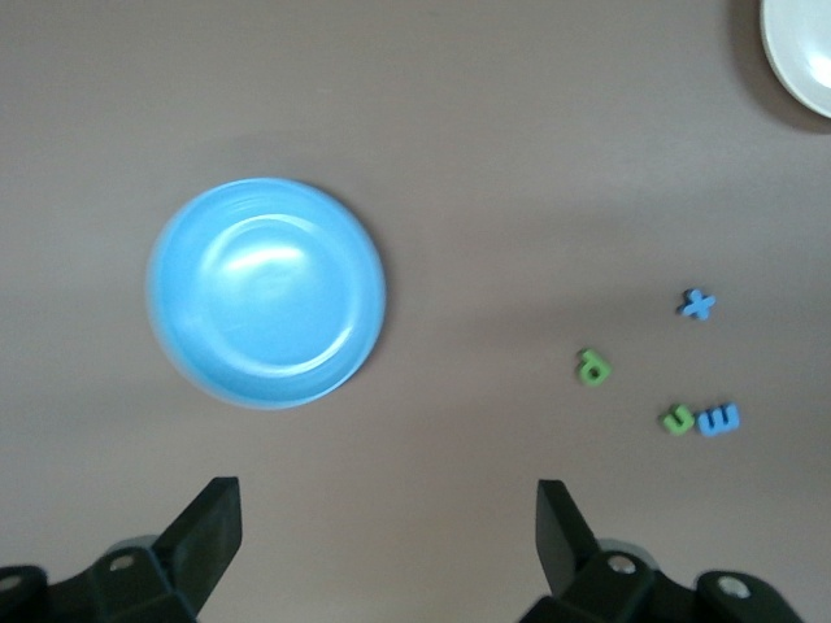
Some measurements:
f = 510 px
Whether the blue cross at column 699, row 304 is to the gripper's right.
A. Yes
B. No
A. Yes

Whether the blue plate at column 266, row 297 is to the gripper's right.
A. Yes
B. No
B. No

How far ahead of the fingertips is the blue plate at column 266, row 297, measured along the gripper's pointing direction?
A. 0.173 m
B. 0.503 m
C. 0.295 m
C. 0.295 m

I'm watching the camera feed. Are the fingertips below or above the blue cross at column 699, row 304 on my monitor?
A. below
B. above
A. below

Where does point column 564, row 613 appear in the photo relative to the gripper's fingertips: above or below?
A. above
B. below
B. below

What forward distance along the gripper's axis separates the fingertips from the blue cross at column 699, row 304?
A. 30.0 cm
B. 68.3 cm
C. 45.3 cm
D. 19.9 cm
A. 30.0 cm

